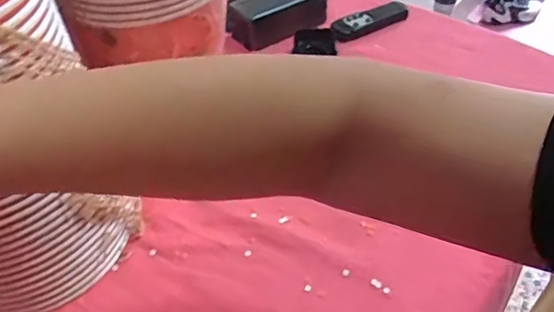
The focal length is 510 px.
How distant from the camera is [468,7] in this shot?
2588mm

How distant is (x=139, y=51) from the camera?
0.486m

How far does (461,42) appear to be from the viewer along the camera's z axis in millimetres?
680

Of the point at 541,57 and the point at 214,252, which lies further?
the point at 541,57

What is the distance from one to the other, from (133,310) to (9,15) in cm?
23.7

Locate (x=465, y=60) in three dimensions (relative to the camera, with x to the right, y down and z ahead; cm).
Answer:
(25.2, -12.8, 68.0)

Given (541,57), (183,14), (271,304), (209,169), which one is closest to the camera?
(209,169)

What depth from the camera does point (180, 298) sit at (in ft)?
1.356

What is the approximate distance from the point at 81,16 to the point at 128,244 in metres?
0.208

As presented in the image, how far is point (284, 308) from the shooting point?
405 mm

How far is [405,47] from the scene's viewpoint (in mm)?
684

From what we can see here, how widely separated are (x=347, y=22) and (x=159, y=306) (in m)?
0.448

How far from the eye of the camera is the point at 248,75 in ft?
0.867

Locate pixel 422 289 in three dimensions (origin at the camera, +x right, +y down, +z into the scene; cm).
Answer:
(11.5, 10.6, 40.6)

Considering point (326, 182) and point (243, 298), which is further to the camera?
point (243, 298)

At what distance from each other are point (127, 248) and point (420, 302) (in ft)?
0.810

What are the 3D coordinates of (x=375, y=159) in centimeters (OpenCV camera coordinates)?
(5.1, 0.2, 26.4)

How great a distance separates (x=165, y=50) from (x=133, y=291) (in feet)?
0.730

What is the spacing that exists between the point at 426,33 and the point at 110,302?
0.520 metres

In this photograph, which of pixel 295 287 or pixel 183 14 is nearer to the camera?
pixel 295 287

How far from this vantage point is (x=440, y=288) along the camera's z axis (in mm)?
405

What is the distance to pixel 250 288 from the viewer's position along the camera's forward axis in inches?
16.46

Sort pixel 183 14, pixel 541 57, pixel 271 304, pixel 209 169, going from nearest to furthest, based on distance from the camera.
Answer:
pixel 209 169 < pixel 271 304 < pixel 183 14 < pixel 541 57
